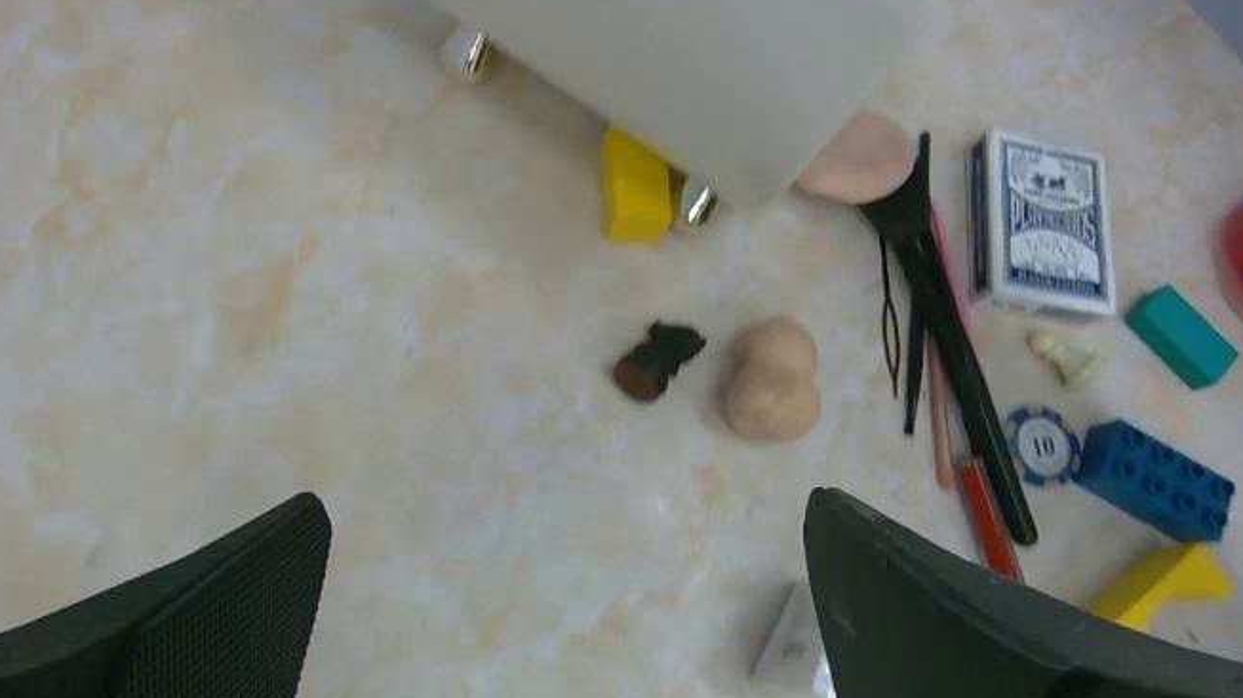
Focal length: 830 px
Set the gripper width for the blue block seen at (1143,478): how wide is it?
4 cm
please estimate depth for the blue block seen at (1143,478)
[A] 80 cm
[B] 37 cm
B
